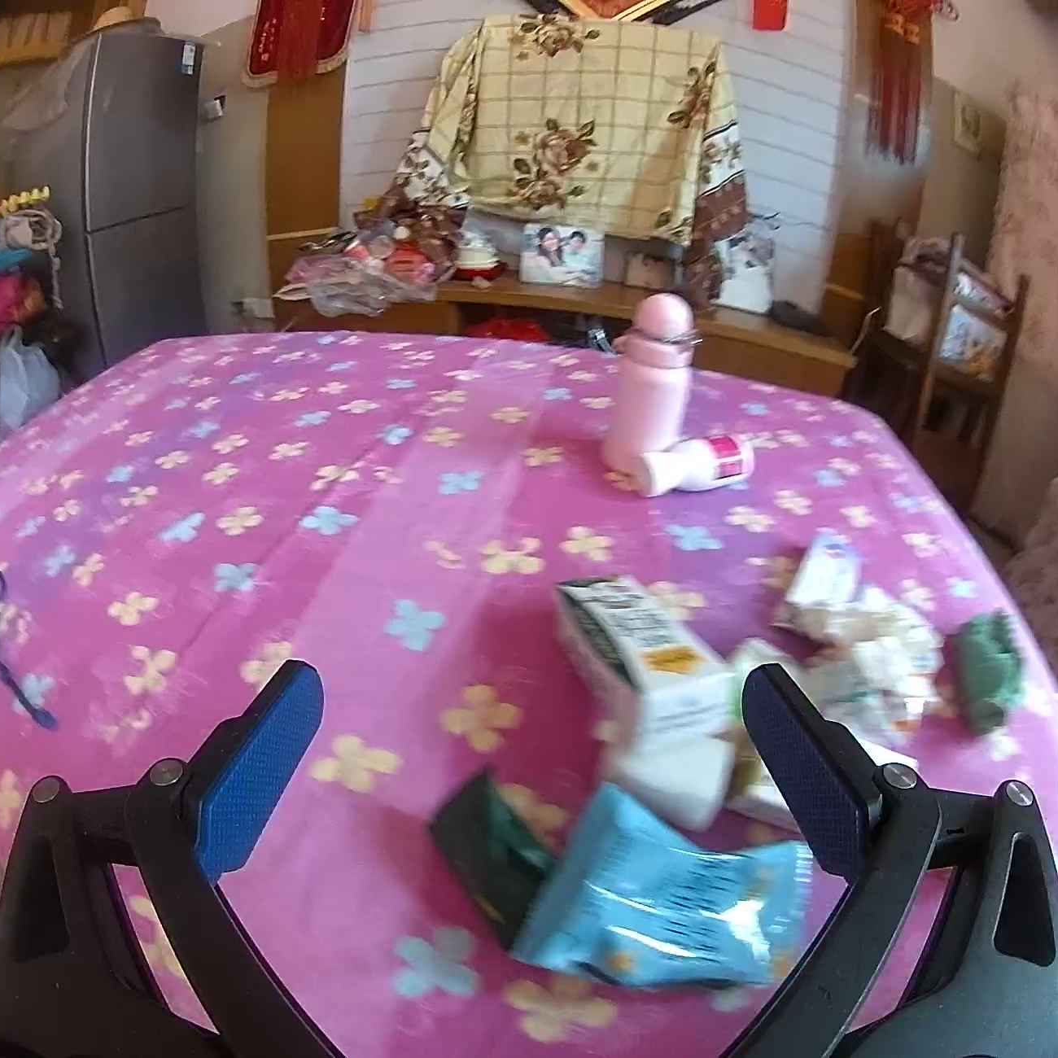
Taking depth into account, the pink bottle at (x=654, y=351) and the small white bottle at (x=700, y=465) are 10.9cm apart.
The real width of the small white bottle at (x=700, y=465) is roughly 4.7cm.
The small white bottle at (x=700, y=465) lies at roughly 42.8cm from the camera.
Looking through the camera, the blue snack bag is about 14.8cm away.
